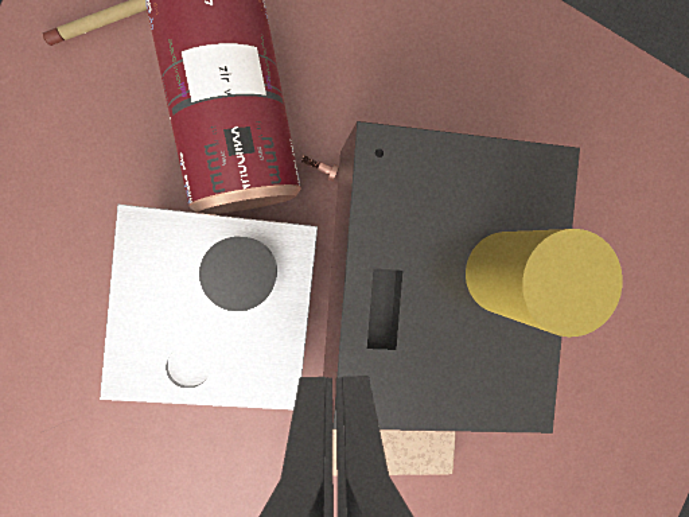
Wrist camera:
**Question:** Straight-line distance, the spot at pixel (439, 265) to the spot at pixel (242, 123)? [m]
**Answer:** 0.128

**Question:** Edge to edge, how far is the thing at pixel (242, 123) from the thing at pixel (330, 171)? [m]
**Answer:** 0.013

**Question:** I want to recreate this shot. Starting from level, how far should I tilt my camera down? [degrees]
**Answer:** 82

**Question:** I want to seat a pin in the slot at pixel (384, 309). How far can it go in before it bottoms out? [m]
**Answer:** 0.014

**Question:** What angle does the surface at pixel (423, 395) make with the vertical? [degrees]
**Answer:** 90

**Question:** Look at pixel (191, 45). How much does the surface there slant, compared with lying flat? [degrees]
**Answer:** 16

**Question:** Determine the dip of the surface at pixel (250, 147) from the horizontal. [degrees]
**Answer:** 18

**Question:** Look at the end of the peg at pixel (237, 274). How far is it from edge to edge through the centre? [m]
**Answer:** 0.037

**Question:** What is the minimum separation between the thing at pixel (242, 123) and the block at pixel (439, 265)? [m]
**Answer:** 0.026

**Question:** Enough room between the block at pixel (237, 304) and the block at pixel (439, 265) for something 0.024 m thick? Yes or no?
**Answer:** No.

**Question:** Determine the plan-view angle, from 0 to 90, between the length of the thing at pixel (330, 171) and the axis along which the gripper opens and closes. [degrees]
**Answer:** 24

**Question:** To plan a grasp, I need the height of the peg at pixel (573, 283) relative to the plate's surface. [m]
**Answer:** 0.056

